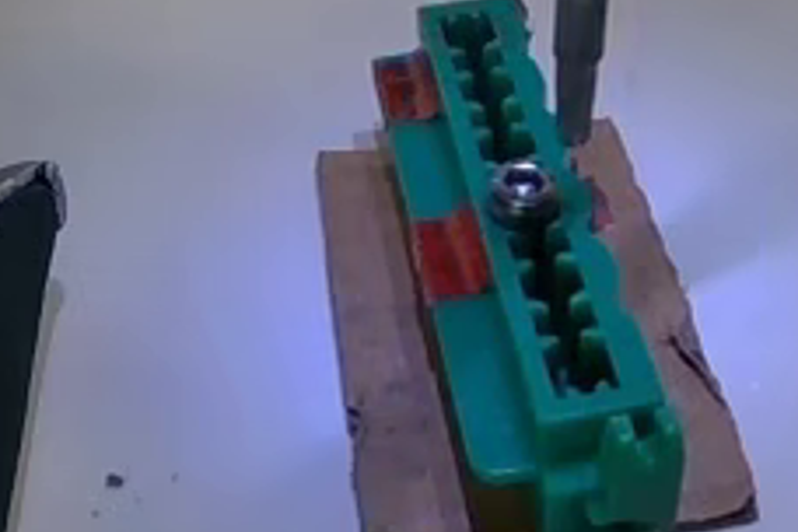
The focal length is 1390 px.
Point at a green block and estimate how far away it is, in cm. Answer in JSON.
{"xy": [558, 404], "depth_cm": 8.6}
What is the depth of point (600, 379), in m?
0.091
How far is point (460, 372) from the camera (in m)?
0.094
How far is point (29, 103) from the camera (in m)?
0.129
